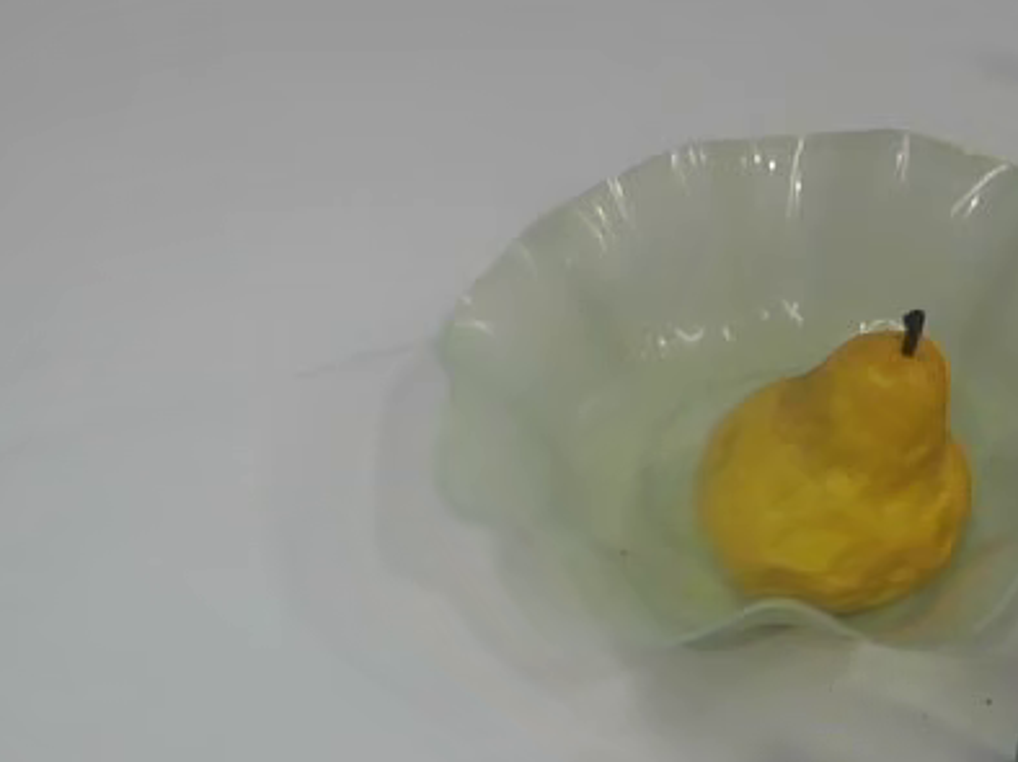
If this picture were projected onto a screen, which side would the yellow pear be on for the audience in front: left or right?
right
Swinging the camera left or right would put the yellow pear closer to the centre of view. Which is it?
right
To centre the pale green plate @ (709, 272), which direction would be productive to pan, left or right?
right
